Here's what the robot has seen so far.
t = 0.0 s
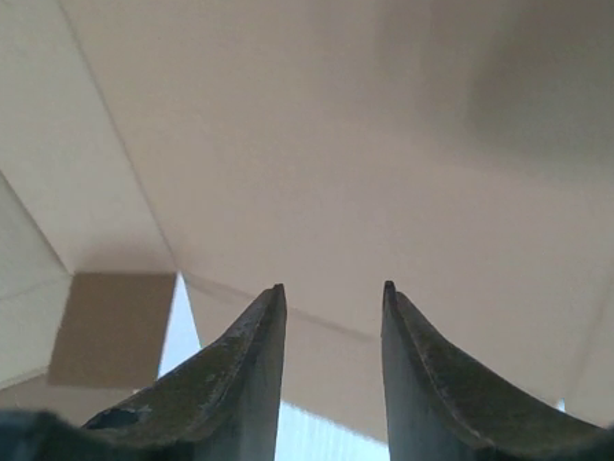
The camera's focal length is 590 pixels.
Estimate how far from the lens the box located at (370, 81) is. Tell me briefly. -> 18.8 centimetres, roughly.
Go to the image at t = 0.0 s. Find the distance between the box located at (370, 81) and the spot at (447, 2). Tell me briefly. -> Close to 3.6 centimetres.
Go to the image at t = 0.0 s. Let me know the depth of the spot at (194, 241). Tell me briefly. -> Looks like 27.9 centimetres.
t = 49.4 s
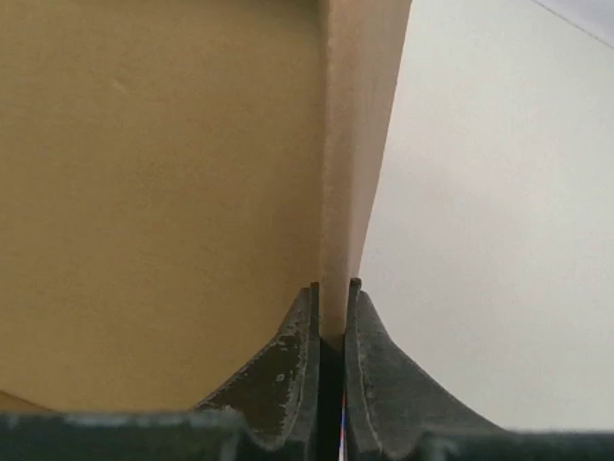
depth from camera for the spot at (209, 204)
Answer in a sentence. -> The spot at (209, 204) sits about 19.1 centimetres away.
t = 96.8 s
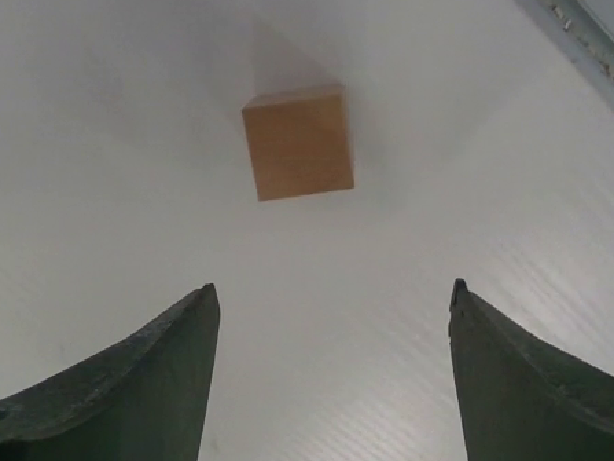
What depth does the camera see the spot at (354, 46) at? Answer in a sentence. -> The camera is 16.2 centimetres from the spot at (354, 46).
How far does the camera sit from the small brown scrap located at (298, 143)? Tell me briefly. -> Approximately 14.5 centimetres.
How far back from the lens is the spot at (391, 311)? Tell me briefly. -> 18.9 centimetres or so.
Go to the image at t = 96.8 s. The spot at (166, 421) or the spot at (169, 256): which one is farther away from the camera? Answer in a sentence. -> It's the spot at (169, 256).
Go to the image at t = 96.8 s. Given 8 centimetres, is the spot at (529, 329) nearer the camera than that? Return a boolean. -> False
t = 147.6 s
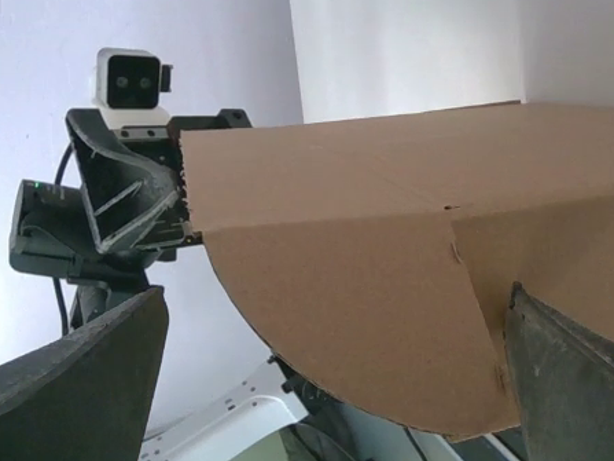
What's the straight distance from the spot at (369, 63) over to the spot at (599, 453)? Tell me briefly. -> Roughly 56.4 centimetres in a straight line.
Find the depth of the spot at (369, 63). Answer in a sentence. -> I'd estimate 61.4 centimetres.
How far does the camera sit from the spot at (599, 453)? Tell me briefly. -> 9.0 centimetres from the camera.
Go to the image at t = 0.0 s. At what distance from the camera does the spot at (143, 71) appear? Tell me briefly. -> Around 23.4 centimetres.
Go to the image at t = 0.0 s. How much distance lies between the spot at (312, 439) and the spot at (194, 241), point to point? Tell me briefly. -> About 12.9 centimetres, straight-line.
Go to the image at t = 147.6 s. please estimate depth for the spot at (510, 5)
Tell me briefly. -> 40.2 centimetres or so.
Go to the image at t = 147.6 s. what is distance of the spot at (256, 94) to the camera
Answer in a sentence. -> It's about 86.3 centimetres away.
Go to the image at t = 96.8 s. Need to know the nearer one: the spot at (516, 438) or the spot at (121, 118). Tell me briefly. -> Going with the spot at (516, 438).
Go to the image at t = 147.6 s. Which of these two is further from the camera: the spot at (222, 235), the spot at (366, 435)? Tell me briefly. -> Farther: the spot at (366, 435)
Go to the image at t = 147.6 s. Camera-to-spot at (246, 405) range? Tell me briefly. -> Estimated at 64.8 centimetres.
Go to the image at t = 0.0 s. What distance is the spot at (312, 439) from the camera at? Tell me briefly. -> Depth: 32.1 centimetres.
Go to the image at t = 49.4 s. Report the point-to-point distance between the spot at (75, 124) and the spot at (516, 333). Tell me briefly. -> Close to 29.3 centimetres.
